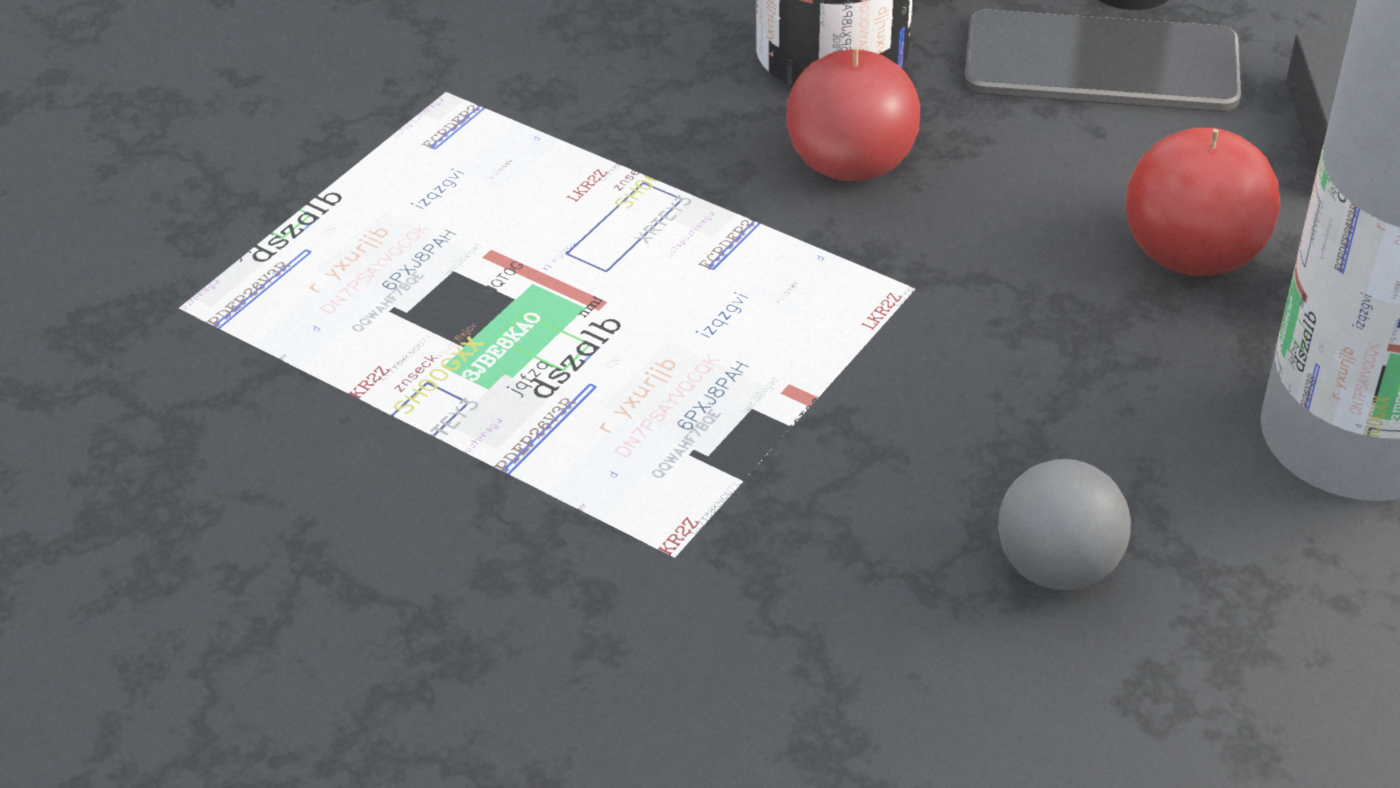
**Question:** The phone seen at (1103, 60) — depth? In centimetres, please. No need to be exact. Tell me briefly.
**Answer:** 120 centimetres or so.

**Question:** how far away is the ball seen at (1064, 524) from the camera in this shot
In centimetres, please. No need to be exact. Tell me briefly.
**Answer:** Depth: 90 centimetres.

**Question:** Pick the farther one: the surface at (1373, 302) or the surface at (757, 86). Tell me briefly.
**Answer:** The surface at (757, 86), I'd say.

